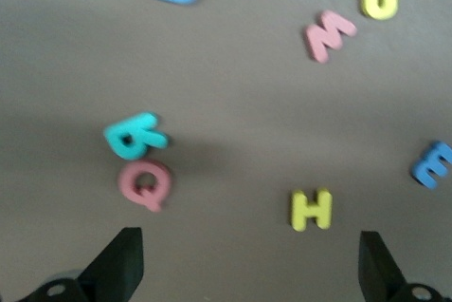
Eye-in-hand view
tool-frame move to the teal letter (cm; count left and down and forward as positive)	8, -4, 8
